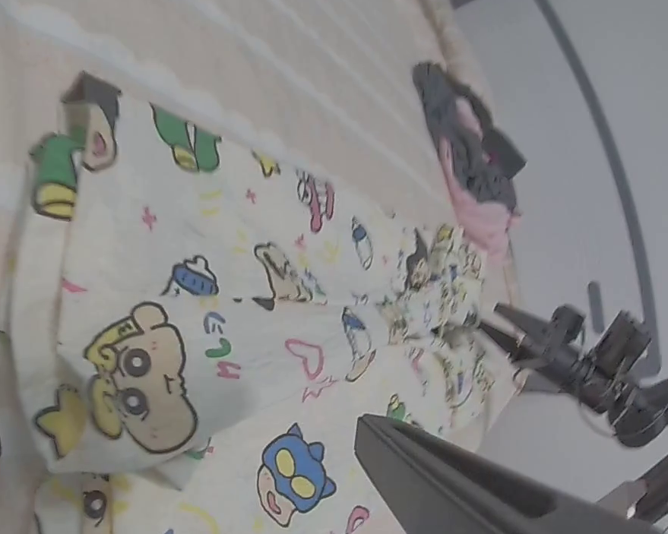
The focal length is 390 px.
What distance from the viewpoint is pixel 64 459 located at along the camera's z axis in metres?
0.079

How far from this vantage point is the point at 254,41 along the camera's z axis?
242 millimetres

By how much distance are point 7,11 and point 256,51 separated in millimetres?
173

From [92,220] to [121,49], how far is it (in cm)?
9.4

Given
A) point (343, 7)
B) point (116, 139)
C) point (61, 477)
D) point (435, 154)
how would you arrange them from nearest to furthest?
point (61, 477) < point (116, 139) < point (343, 7) < point (435, 154)

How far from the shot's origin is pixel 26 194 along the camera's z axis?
9.5 centimetres

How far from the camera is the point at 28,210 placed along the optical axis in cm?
8.7

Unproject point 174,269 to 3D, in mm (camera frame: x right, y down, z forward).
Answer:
(-54, 1, 129)

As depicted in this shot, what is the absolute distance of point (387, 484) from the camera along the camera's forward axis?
9.3cm

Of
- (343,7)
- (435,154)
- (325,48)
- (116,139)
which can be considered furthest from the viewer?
(435,154)

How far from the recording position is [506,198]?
0.791 m

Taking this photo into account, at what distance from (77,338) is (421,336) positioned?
313 millimetres

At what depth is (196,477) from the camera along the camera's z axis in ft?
0.402

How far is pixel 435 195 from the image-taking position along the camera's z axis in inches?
23.66

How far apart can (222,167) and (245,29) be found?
131 mm

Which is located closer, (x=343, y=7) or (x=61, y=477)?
(x=61, y=477)

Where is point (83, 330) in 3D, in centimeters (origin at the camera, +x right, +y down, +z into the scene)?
(-6.8, 1.9, 9.4)

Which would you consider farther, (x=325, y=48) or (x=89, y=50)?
(x=325, y=48)

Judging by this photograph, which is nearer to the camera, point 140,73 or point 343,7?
point 140,73

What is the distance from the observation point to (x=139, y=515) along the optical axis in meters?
0.100

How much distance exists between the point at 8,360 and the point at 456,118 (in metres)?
0.760

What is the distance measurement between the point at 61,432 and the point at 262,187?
15.3 cm

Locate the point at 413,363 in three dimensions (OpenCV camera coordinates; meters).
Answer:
(0.067, 0.077, 0.333)
